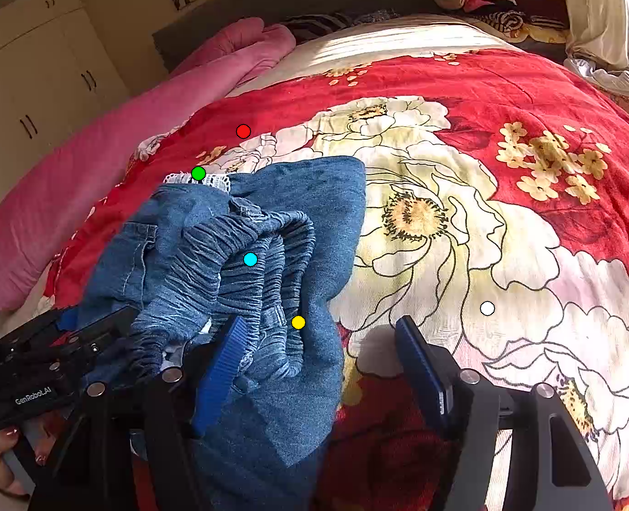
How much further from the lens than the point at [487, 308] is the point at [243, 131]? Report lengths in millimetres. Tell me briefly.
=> Measured from the camera, the point at [243, 131] sits behind the point at [487, 308] by 253mm.
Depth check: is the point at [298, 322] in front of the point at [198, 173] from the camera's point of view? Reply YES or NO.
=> YES
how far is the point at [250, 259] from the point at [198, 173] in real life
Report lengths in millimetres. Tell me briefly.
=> The real-world distance between the point at [198, 173] and the point at [250, 259] is approximately 226mm.
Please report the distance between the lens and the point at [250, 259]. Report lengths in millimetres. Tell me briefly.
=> The distance between the lens and the point at [250, 259] is 129mm.
